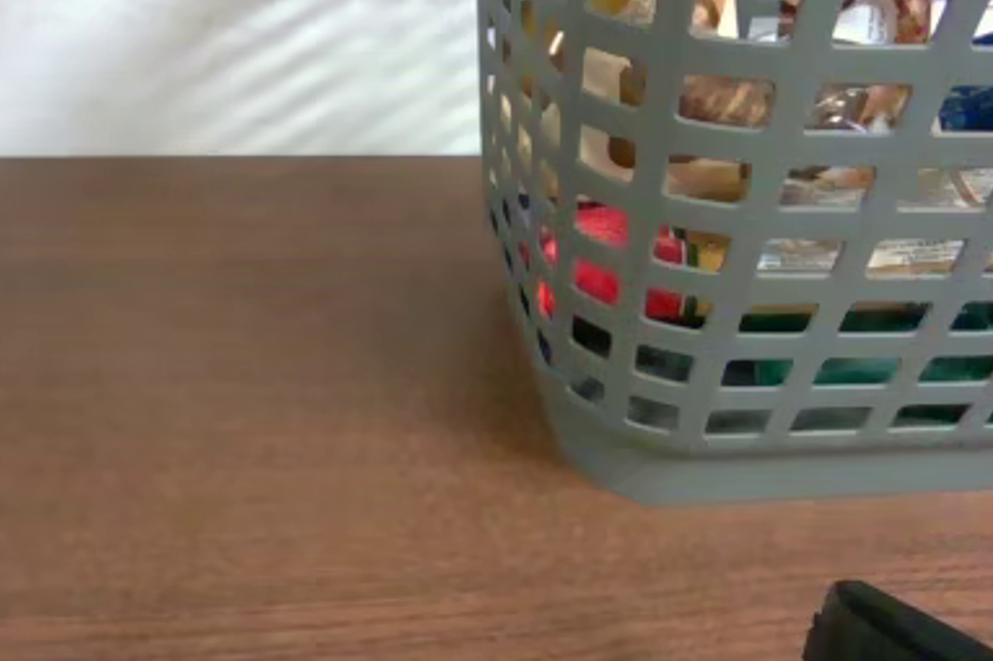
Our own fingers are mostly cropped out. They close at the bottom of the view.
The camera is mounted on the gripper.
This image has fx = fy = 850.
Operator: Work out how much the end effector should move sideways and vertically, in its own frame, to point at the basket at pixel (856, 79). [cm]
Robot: 11.3 cm to the right and 3.8 cm up
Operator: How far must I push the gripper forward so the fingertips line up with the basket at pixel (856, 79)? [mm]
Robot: 143 mm
